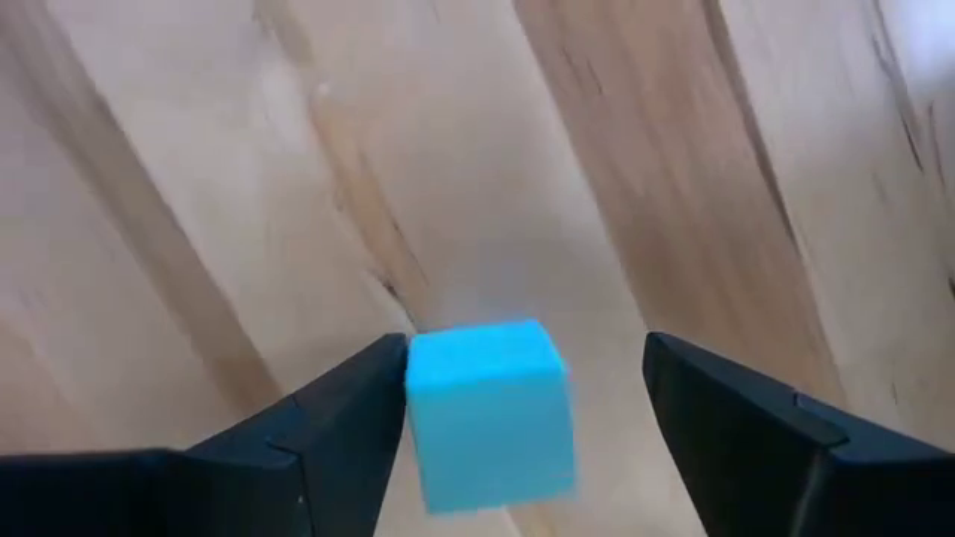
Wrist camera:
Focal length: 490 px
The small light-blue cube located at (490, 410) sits 9.0 cm from the camera.
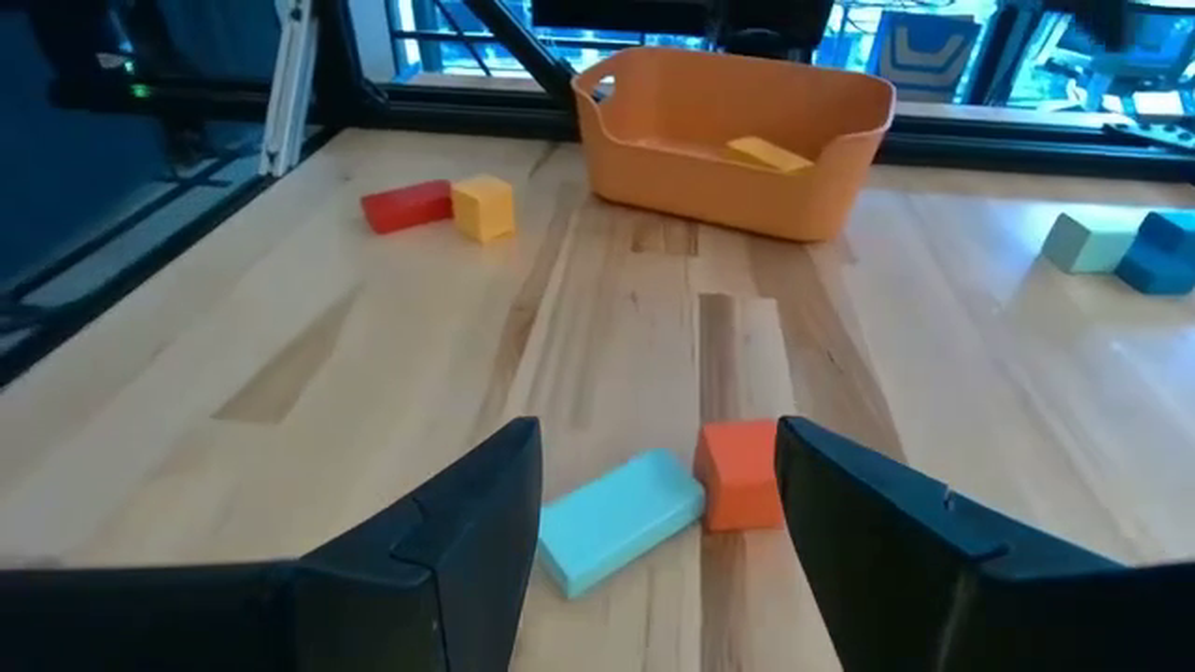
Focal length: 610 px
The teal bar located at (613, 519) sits 21.2 cm from the camera.
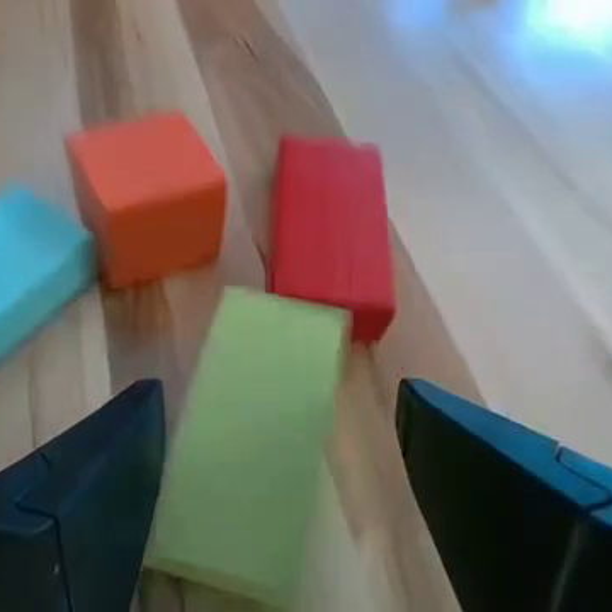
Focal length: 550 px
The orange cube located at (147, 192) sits 12.4 cm from the camera.
